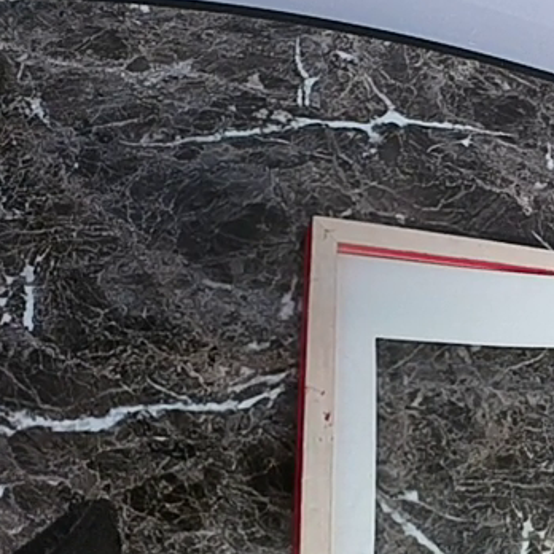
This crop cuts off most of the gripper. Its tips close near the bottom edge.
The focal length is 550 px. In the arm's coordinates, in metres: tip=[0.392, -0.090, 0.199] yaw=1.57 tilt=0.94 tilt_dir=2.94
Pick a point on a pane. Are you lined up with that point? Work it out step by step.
Pane: pixel (492, 433)
Spot straight below the gripper: (243, 521)
Error right in the picture ≈ 0.145 m
Error up in the picture ≈ 0.048 m
Picture right, in the arm's axes = (cos(yaw), sin(yaw)) = (cos(1.57), sin(1.57)) = (0.001, 1.000)
Picture up, in the arm's axes = (-sin(yaw), cos(yaw)) = (-1.000, 0.001)
Move = error right * picture right + error up * picture up = 0.145 * (0.001, 1.000) + 0.048 * (-1.000, 0.001) = (-0.048, 0.145) m
New position = tip + move = (0.392, -0.090) + (-0.048, 0.145) = (0.344, 0.055) m
Length of the move = sqrt((-0.048)^2 + 0.145^2) = 0.153 m
Lined up (within 0.02 m)? 0.153 >= 0.02, so no
